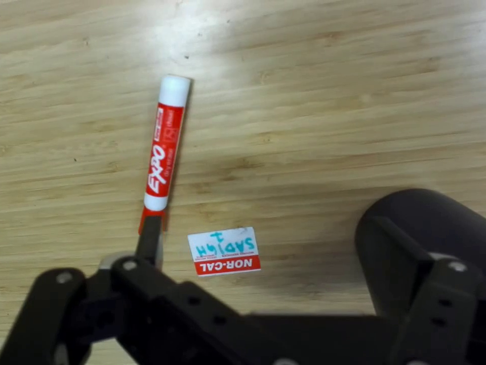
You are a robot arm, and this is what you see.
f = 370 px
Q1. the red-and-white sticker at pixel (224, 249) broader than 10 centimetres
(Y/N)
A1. N

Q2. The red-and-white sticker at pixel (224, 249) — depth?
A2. 286 millimetres

